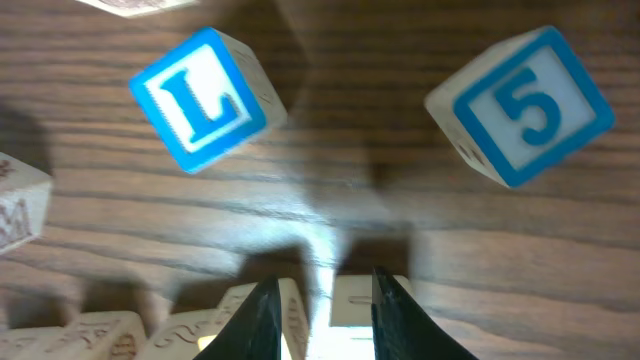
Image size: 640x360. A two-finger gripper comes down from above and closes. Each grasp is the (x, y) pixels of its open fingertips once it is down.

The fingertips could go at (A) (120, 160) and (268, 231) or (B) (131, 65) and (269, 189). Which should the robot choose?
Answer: B

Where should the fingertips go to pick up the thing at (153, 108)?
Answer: [[168, 164], [310, 47]]

